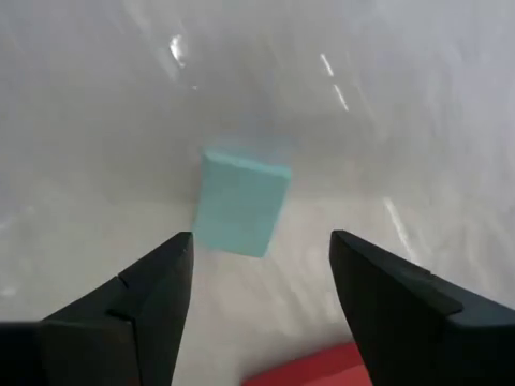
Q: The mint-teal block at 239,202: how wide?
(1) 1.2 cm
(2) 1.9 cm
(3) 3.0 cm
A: 3
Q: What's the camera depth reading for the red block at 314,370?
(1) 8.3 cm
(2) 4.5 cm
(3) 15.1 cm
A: 3
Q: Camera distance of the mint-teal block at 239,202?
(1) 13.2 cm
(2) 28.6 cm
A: 1
